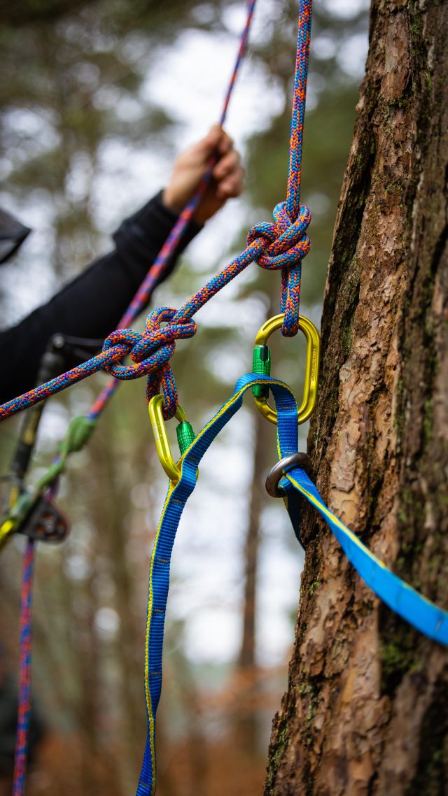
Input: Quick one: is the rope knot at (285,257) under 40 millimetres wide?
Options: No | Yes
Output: No
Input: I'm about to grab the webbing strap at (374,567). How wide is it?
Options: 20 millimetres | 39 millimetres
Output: 20 millimetres
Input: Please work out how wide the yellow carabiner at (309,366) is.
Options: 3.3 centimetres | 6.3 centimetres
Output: 6.3 centimetres
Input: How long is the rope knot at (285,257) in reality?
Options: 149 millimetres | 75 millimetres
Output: 149 millimetres
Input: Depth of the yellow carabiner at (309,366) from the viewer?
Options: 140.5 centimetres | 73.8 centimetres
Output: 73.8 centimetres
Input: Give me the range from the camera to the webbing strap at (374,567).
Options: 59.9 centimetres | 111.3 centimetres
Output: 59.9 centimetres
